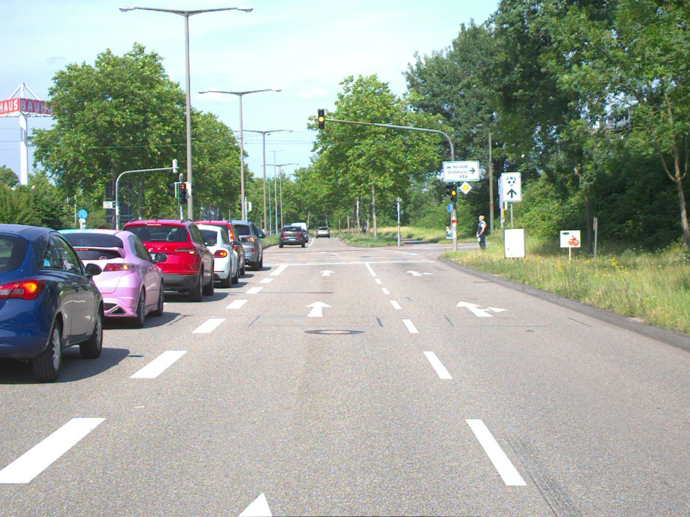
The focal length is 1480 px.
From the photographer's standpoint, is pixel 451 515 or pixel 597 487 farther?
pixel 597 487

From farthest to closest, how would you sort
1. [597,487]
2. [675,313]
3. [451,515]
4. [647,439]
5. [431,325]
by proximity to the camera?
1. [431,325]
2. [675,313]
3. [647,439]
4. [597,487]
5. [451,515]

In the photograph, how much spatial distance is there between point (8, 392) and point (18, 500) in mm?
5240

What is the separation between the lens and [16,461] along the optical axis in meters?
9.45

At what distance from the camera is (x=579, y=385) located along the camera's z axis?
13915 millimetres

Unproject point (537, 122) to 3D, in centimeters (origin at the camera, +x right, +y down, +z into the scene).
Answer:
(602, -425, 4618)

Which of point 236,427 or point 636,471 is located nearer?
point 636,471

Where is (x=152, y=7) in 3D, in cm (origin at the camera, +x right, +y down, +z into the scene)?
(-770, -998, 5929)

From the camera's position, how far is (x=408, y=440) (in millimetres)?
10445

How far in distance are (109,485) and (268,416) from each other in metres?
3.14

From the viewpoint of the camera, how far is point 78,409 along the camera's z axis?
1200cm

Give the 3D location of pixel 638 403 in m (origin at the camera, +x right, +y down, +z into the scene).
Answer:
(2.52, 1.24, 12.67)

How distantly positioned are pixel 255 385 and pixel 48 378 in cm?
203

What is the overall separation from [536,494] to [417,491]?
682 mm

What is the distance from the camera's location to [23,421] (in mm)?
11206

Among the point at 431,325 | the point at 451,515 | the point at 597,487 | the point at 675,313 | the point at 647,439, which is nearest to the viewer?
the point at 451,515

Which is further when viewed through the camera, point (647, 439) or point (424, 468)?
point (647, 439)

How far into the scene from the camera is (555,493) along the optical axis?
27.6ft

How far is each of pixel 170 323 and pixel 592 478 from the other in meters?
13.7

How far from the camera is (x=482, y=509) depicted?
311 inches

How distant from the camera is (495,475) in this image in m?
9.08

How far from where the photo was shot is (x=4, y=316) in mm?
13366

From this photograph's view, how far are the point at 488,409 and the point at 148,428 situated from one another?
2.88 metres
